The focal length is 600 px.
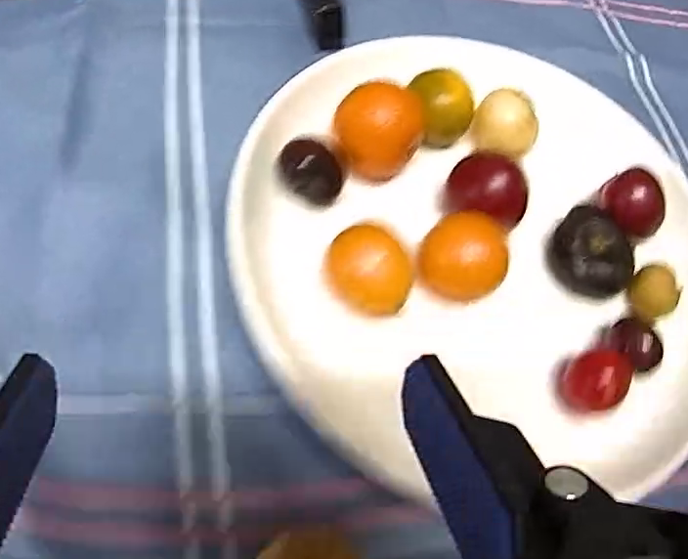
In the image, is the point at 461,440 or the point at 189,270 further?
the point at 189,270

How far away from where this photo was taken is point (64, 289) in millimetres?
238

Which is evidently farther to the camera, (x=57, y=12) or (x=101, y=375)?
(x=57, y=12)

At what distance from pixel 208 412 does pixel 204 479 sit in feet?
0.089

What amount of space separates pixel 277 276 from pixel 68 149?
127 millimetres

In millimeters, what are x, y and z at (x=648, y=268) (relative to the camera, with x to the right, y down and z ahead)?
(154, -1, 274)

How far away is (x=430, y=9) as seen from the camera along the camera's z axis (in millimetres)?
367

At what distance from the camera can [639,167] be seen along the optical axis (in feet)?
0.935

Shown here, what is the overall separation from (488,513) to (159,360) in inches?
7.01

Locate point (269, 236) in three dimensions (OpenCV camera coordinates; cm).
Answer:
(-3.2, -1.8, 25.3)

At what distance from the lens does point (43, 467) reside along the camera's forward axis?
0.203 m

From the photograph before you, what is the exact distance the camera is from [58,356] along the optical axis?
225 millimetres

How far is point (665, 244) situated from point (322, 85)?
20.7 cm

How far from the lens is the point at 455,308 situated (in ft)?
0.878

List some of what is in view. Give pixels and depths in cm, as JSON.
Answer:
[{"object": "white plate", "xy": [276, 269], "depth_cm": 24.7}, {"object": "dark plum", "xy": [636, 346], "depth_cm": 24.6}, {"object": "small red fruit", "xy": [595, 378], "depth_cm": 23.0}]

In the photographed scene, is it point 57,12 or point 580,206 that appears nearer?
point 580,206

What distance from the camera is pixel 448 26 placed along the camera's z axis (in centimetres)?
36.1

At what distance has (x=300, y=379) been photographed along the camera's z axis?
0.207 metres
